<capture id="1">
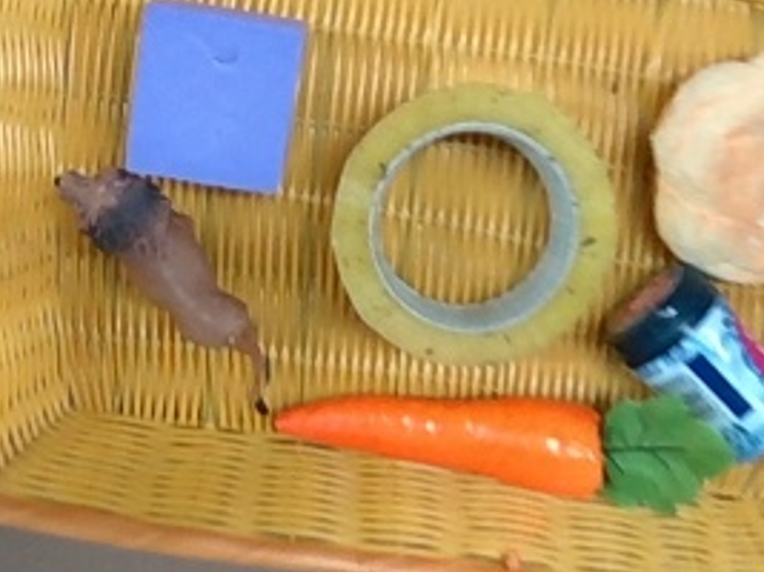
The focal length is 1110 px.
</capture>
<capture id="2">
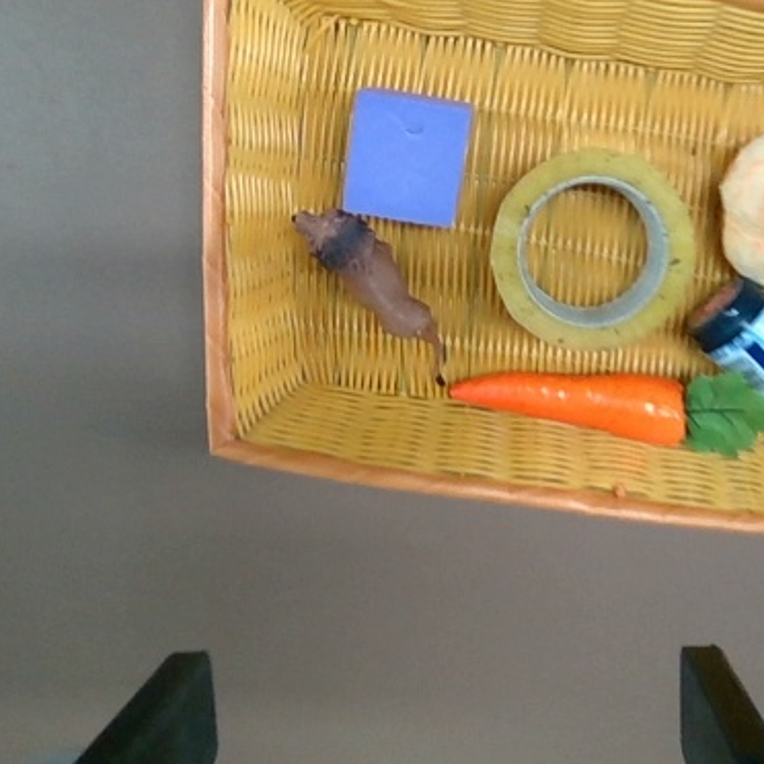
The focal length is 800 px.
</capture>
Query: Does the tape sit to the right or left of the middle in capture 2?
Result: Right
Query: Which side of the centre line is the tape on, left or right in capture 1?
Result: Right
